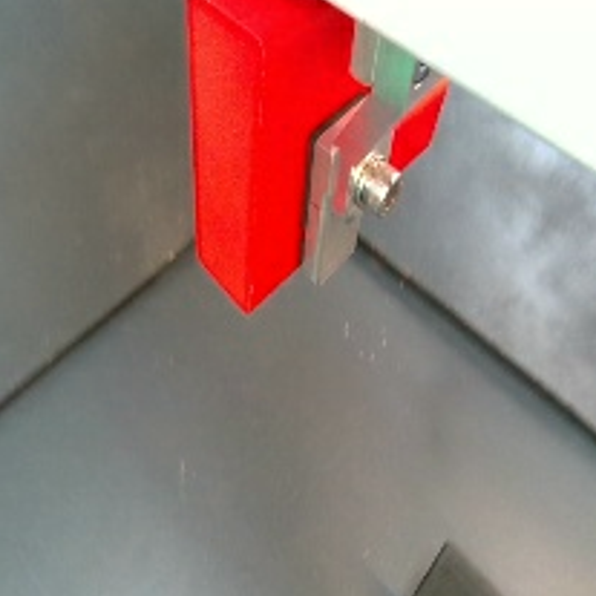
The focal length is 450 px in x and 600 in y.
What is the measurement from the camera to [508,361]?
0.292 metres

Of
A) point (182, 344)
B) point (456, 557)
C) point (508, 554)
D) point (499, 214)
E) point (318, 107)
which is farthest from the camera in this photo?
point (499, 214)

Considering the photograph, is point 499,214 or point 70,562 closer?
point 70,562

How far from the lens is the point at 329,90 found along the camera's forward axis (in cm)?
11.7

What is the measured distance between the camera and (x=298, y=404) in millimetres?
265

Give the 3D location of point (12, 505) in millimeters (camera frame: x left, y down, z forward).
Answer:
(144, 79, 214)

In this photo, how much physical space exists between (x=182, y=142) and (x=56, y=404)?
149 mm

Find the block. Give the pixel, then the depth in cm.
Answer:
(254, 145), 10.9 cm

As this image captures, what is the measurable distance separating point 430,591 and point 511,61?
0.181m

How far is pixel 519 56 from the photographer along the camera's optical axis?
2.69 inches

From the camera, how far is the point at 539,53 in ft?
0.218

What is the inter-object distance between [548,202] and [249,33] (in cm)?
24.8

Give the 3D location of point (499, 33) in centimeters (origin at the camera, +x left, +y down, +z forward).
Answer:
(-2.9, -2.9, 6.9)

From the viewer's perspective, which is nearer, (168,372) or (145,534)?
(145,534)

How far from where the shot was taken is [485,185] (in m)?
0.300

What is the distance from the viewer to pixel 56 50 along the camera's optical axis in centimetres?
24.9

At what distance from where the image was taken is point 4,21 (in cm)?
23.2

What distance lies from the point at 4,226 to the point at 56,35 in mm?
88
